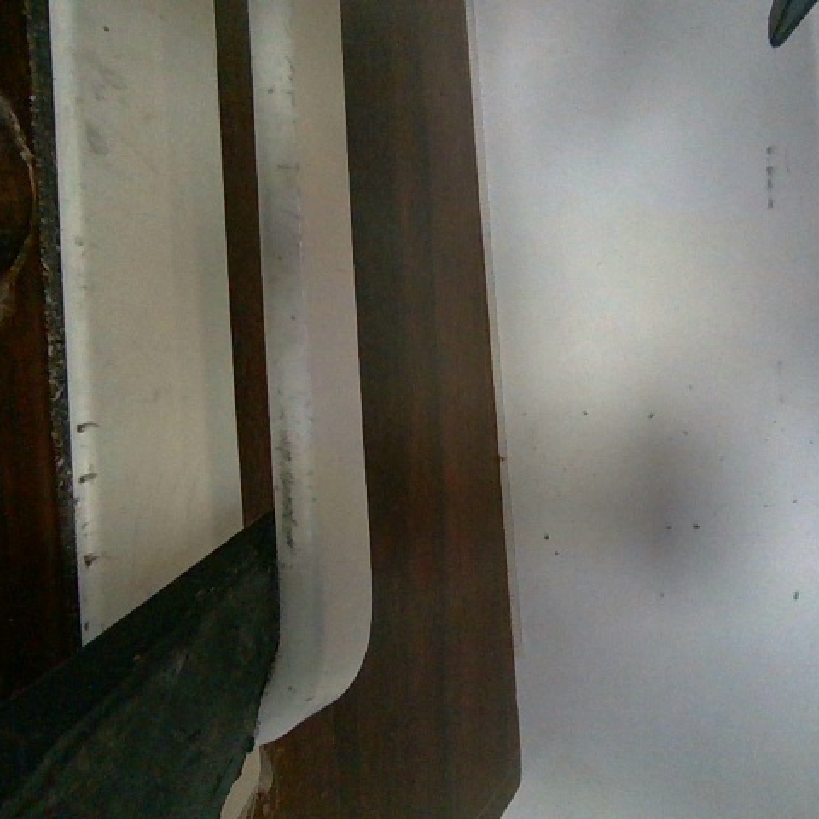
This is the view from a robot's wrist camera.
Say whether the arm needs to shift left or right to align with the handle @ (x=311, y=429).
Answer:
Left.
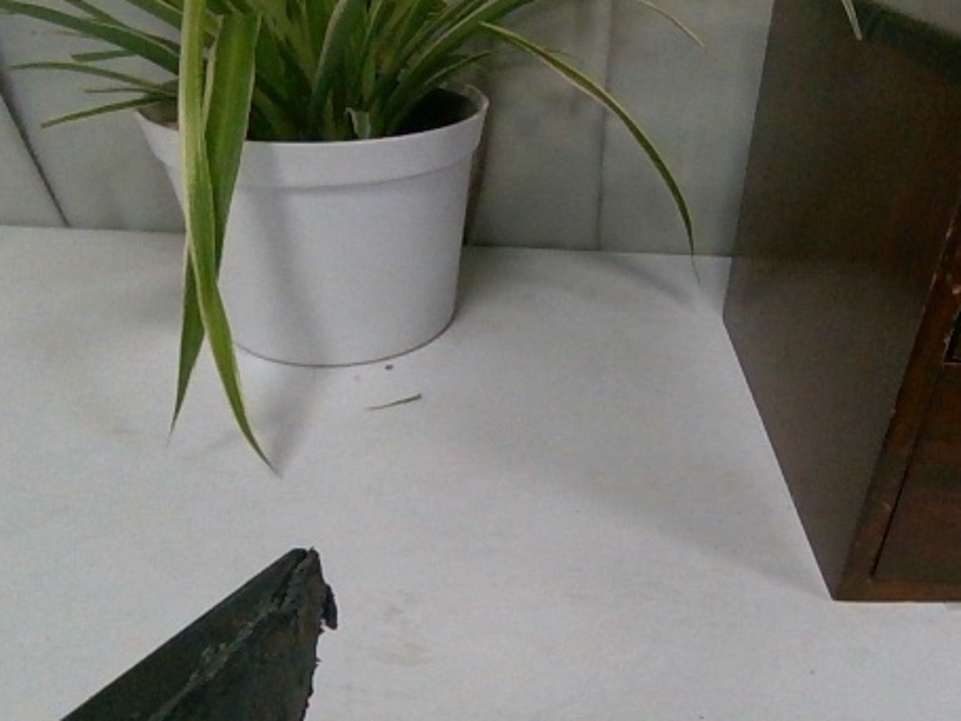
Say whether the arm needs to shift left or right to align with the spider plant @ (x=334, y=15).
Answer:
Left.
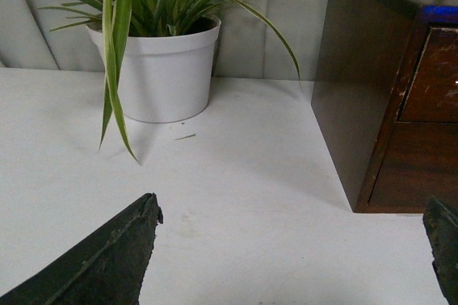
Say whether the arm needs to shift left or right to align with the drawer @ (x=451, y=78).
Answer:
Right.
